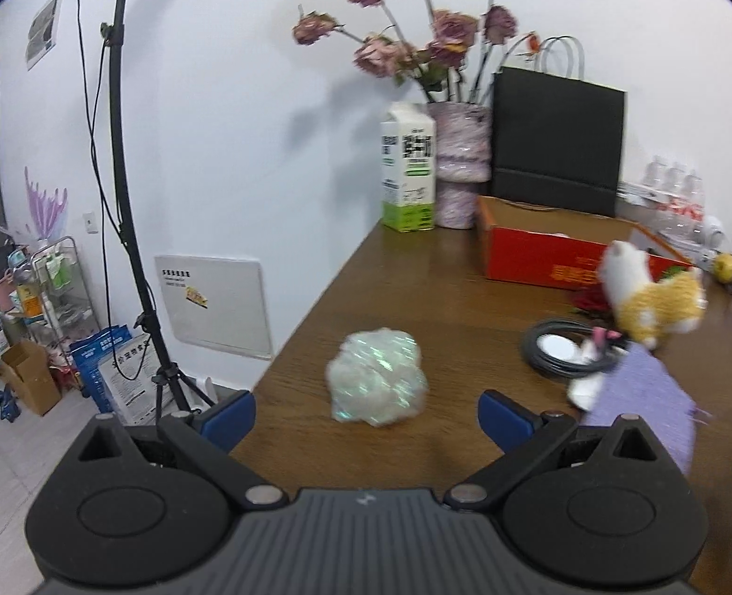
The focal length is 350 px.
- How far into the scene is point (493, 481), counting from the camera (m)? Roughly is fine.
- 0.06 meters
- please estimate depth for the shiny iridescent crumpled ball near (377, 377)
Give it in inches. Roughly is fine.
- 8 inches
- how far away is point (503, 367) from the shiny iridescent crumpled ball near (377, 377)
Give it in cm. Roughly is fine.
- 13 centimeters
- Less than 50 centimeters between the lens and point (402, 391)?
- yes
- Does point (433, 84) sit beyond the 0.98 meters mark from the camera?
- no
